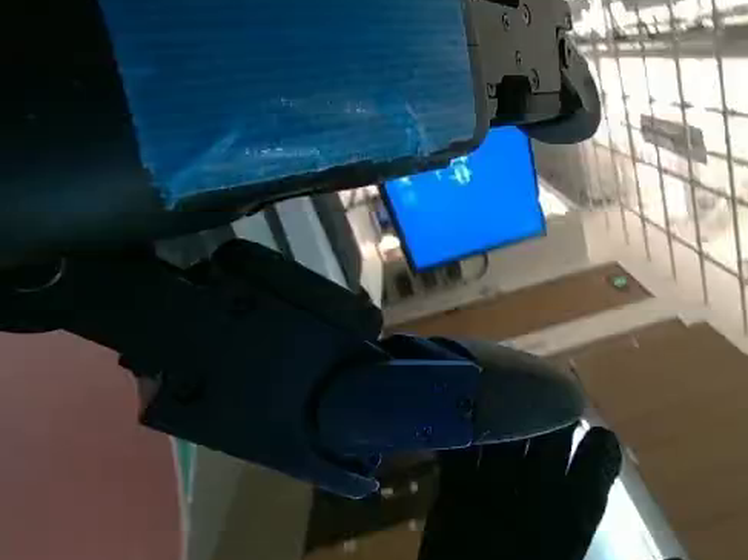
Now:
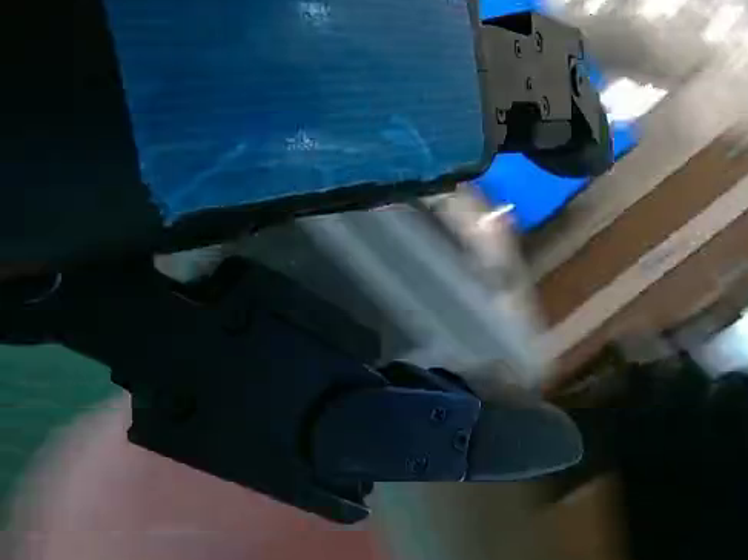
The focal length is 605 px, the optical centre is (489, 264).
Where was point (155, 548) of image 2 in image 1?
out of view
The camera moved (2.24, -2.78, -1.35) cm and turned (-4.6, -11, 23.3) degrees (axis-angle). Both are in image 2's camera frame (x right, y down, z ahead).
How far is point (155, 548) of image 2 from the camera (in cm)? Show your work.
Match in image 1: out of view, so can't triangulate
Estimated depth ≈ 30.9 cm
